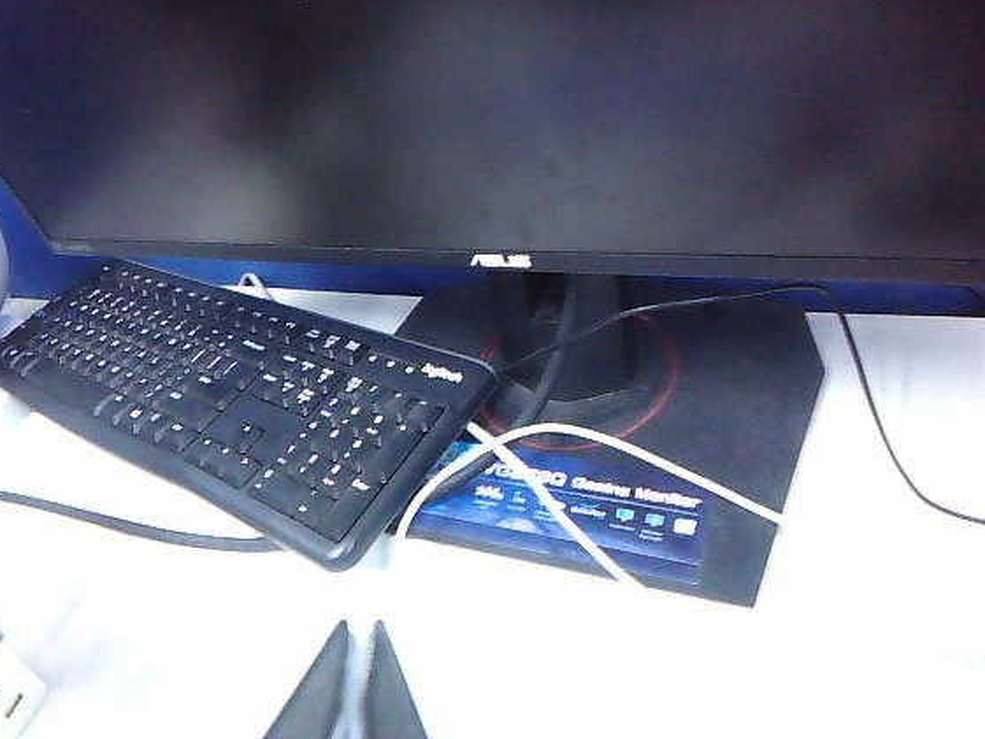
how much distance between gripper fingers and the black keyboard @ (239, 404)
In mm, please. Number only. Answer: 435
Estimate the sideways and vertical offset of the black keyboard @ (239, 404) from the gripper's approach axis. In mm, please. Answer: left by 123, down by 237
